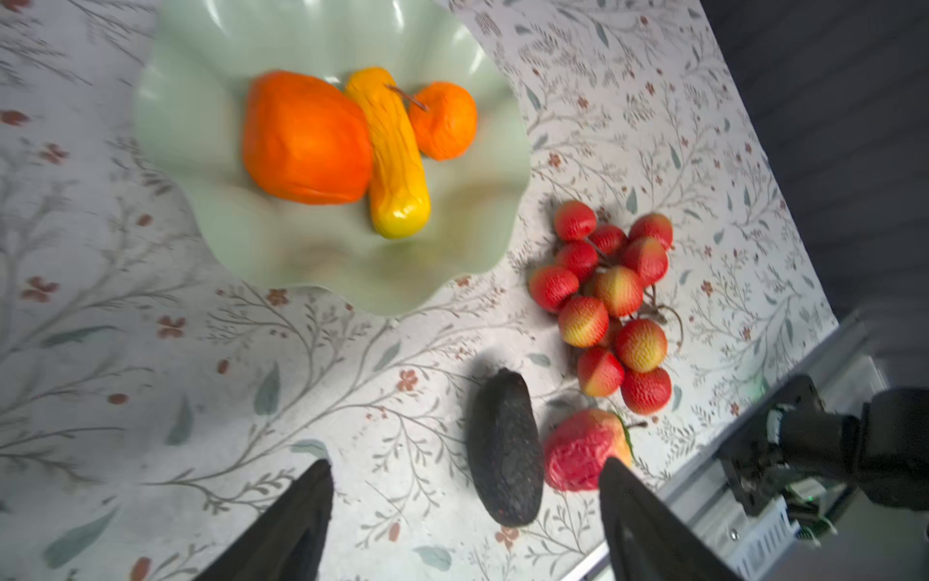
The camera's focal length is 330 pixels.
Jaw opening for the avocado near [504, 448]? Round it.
about 5 centimetres
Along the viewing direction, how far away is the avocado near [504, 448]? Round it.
about 21 centimetres
